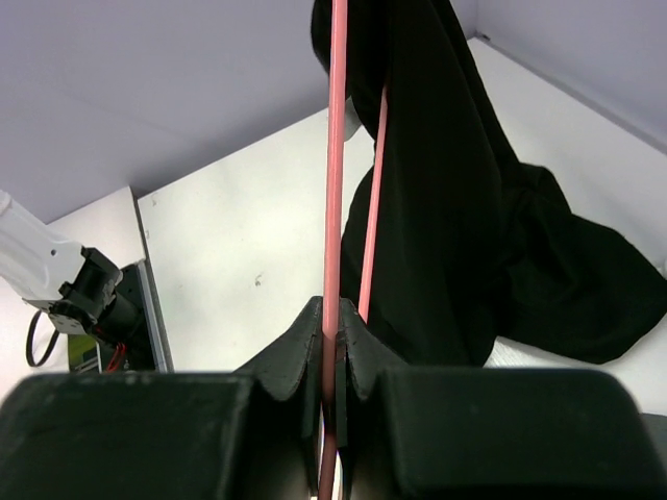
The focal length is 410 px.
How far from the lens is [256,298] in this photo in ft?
1.786

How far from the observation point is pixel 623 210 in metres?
0.508

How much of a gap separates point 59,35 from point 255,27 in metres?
0.269

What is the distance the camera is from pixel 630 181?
53.0cm

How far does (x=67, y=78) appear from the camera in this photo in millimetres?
574

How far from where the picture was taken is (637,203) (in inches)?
20.06

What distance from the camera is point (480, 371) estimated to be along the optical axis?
35 millimetres

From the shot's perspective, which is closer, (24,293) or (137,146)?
(24,293)

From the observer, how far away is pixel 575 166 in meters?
0.562

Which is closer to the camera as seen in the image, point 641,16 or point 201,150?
point 641,16

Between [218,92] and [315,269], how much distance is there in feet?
1.181

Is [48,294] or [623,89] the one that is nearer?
[48,294]

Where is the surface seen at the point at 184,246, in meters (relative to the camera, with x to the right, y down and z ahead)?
(-0.221, -0.003, 0.627)

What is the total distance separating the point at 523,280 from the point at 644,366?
13.7cm

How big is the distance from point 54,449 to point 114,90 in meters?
0.703

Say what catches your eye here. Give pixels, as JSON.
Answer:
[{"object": "pink wire hanger", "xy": [336, 156]}]

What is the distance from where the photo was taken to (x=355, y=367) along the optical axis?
83mm

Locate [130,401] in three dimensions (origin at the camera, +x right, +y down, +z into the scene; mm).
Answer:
(-16, 12, 33)
